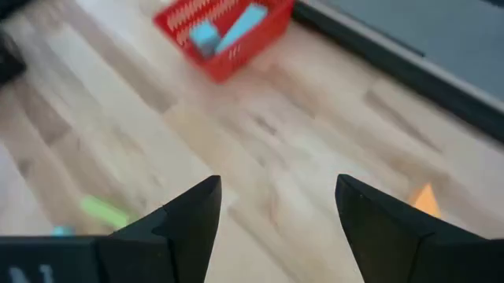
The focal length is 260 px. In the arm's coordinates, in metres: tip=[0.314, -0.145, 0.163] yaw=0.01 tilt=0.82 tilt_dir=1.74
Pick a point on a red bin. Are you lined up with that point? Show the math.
Red bin: pixel (235, 54)
Where the gripper would land, going straight down: (293, 230)
Offset right in the picture ≈ -0.054 m
Offset up in the picture ≈ 0.197 m
Picture right, in the arm's axes = (cos(yaw), sin(yaw)) = (cos(0.01), sin(0.01)) = (1.000, 0.010)
Picture up, in the arm's axes = (-sin(yaw), cos(yaw)) = (-0.010, 1.000)
Move = offset right × picture right + offset up × picture up = -0.054 × (1.000, 0.010) + 0.197 × (-0.010, 1.000) = (-0.056, 0.196) m
Target = tip + move = (0.314, -0.145) + (-0.056, 0.196) = (0.258, 0.051) m
Distance to move = √((-0.056)² + 0.196²) = 0.204 m
Lined up (within 0.02 m)? 0.204 ≥ 0.02, so no
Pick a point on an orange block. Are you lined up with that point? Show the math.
Orange block: pixel (426, 200)
Where the gripper would land, going straight down: (293, 230)
Offset right in the picture ≈ 0.119 m
Offset up in the picture ≈ 0.021 m
Picture right, in the arm's axes = (cos(yaw), sin(yaw)) = (cos(0.01), sin(0.01)) = (1.000, 0.010)
Picture up, in the arm's axes = (-sin(yaw), cos(yaw)) = (-0.010, 1.000)
Move = offset right × picture right + offset up × picture up = 0.119 × (1.000, 0.010) + 0.021 × (-0.010, 1.000) = (0.119, 0.022) m
Target = tip + move = (0.314, -0.145) + (0.119, 0.022) = (0.433, -0.123) m
Distance to move = √(0.119² + 0.022²) = 0.121 m
Lined up (within 0.02 m)? 0.121 ≥ 0.02, so no
